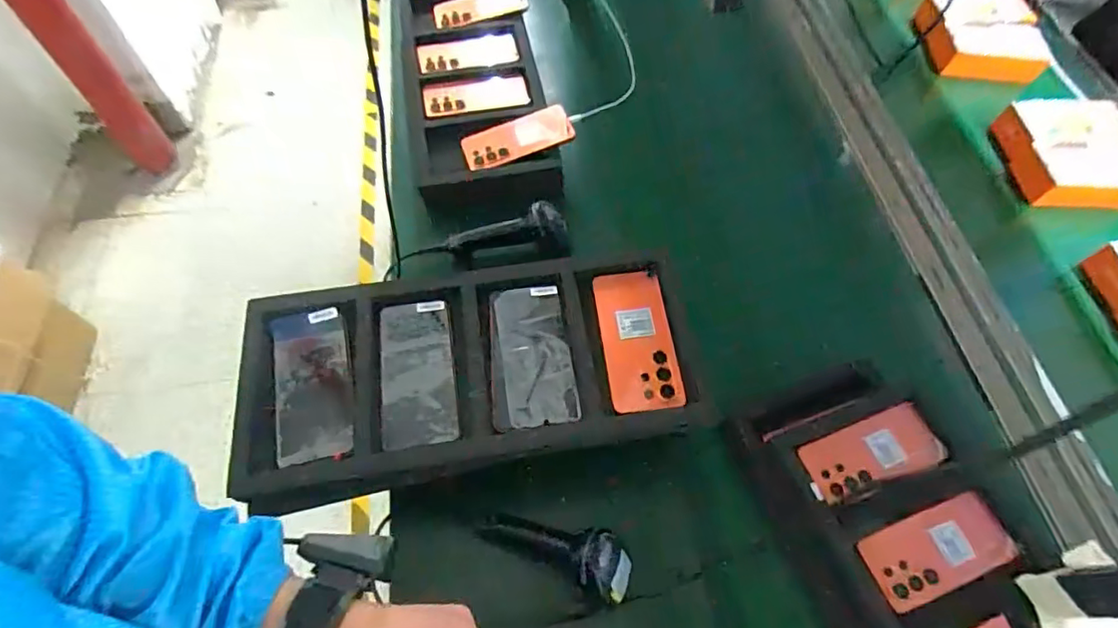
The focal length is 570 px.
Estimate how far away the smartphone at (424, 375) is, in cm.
61.8
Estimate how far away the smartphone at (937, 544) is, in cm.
63.3
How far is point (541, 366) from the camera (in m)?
0.621
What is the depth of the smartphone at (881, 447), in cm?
68.5
